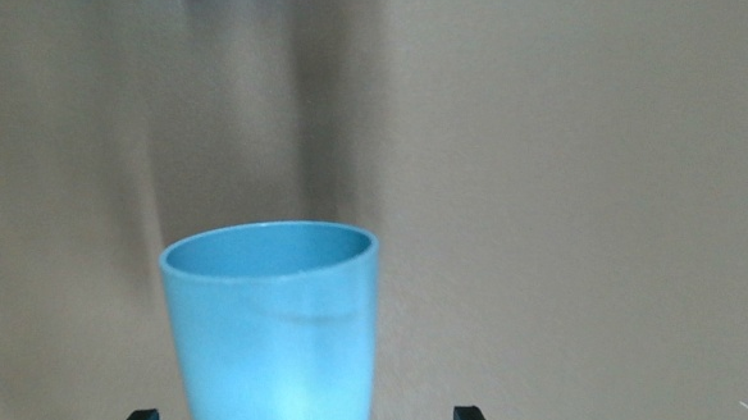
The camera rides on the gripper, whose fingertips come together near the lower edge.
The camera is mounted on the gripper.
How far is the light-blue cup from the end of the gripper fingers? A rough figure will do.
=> Approximately 5 cm
